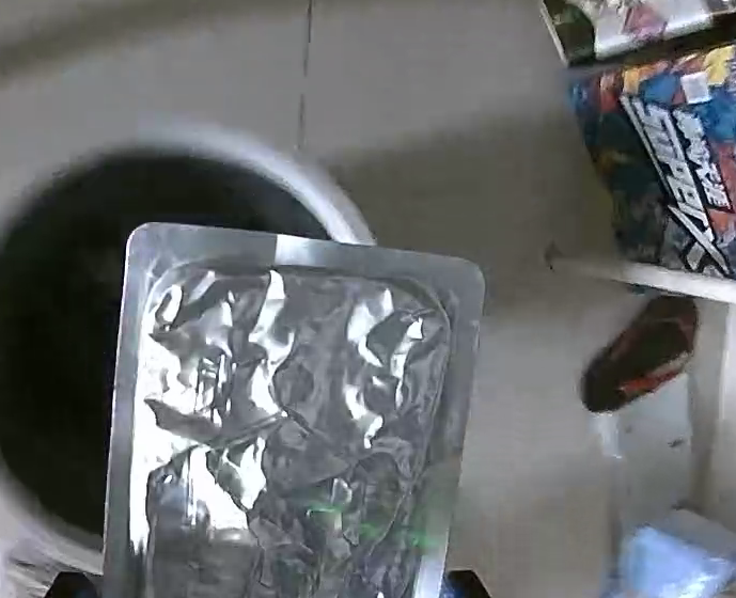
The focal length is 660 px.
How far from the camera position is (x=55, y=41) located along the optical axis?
0.519 m

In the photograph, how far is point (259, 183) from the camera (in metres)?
0.358

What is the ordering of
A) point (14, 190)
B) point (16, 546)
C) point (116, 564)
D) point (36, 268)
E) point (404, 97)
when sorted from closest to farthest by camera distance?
point (116, 564)
point (14, 190)
point (36, 268)
point (16, 546)
point (404, 97)

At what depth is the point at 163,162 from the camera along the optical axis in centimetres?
33.2

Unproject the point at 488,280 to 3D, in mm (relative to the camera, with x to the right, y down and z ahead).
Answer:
(134, -23, 718)

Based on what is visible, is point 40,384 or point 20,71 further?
point 20,71

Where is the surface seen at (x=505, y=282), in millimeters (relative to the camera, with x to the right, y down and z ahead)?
(156, -21, 728)

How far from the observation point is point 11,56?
0.503m

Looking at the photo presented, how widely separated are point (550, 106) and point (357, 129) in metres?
0.261

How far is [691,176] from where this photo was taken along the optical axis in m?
0.666

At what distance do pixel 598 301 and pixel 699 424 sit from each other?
0.929 feet

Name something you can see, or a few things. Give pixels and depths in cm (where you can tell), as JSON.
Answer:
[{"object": "blue toy box", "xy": [729, 155], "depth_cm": 60.8}, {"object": "blue wrapper", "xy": [675, 582]}, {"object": "silver foil blister pack", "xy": [280, 518]}]

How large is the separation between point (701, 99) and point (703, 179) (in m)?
0.090

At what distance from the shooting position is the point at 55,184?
291mm

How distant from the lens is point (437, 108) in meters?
0.683

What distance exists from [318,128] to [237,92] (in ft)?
0.284

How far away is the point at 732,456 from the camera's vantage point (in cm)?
89.5

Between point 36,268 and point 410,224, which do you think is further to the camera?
point 410,224
